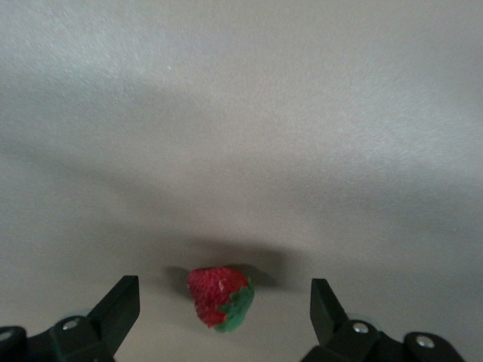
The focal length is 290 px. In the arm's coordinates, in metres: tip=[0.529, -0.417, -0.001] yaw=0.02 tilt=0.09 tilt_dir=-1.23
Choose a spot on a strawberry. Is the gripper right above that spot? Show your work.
Strawberry: pixel (222, 292)
Going straight down, the gripper lands at: (225, 294)
Error right in the picture ≈ -0.001 m
Error up in the picture ≈ 0.010 m
Picture right, in the arm's axes = (cos(yaw), sin(yaw)) = (cos(0.02), sin(0.02)) = (1.000, 0.020)
Picture up, in the arm's axes = (-sin(yaw), cos(yaw)) = (-0.020, 1.000)
Move = error right × picture right + error up × picture up = -0.001 × (1.000, 0.020) + 0.010 × (-0.020, 1.000) = (-0.001, 0.010) m
New position = tip + move = (0.529, -0.417) + (-0.001, 0.010) = (0.528, -0.407) m
Length of the move = √((-0.001)² + 0.010²) = 0.010 m
Lined up (within 0.02 m)? 0.010 < 0.02, so yes
